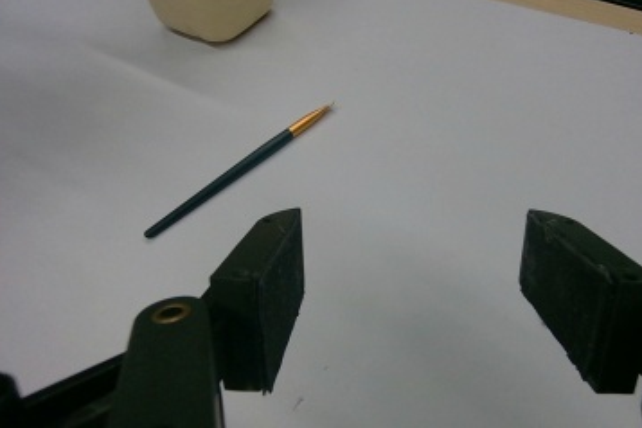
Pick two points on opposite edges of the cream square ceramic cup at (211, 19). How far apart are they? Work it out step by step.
True span ≈ 8.0 cm
Endpoints: (159, 19), (259, 19)
Span in the image = 259 − 159 = 100 px
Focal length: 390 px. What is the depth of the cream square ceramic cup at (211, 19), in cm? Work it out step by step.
Depth = focal length × true span / span in the image = 390 × 8.0 / 100 = 31.2 cm
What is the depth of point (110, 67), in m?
0.31
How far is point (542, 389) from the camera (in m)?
0.18
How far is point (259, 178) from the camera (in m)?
0.25
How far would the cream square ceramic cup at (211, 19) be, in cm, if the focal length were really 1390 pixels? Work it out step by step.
Depth = focal length × true span / span in the image = 1390 × 8.0 / 100 = 111.2 cm
